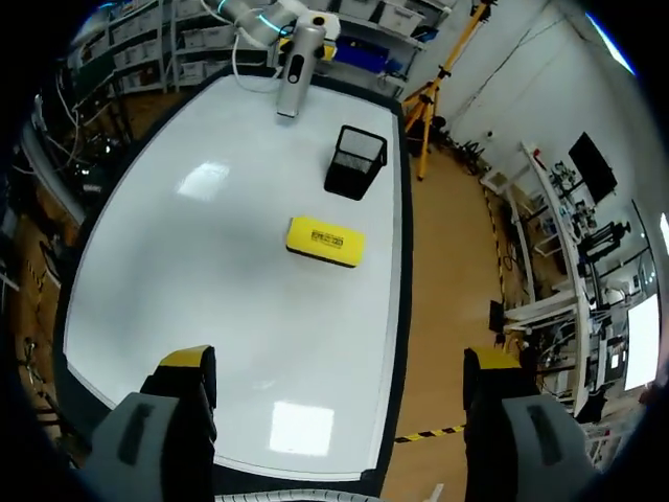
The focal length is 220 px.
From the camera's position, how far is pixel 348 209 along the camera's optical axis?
373 mm

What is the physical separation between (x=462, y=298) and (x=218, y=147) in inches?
61.63

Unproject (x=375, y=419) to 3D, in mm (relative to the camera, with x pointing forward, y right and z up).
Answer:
(250, 52, -236)

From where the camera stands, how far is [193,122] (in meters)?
0.36

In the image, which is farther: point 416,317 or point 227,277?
point 416,317

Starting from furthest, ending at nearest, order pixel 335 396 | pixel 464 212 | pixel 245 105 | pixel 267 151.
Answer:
pixel 464 212
pixel 245 105
pixel 267 151
pixel 335 396

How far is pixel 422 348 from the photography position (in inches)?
44.77

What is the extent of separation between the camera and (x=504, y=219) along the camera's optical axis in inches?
75.48

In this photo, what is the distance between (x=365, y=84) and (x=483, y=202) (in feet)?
5.54

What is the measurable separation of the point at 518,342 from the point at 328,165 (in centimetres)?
209.7

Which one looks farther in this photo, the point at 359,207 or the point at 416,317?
the point at 416,317

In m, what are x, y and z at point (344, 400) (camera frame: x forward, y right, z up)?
(0.254, 0.006, -0.195)

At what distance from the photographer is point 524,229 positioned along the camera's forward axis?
1727 millimetres

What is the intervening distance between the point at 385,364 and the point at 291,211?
0.27 metres

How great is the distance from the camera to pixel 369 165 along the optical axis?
0.31 metres

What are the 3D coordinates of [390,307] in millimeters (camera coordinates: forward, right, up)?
(324, 77, -79)

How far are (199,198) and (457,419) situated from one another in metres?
1.68

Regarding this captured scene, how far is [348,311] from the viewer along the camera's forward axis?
1.003ft

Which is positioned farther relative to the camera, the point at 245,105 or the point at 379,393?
the point at 245,105

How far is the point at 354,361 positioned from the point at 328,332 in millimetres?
56

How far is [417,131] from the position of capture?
5.578ft

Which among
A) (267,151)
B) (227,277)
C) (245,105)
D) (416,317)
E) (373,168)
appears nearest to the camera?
(227,277)

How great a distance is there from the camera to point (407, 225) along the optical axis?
0.40 m
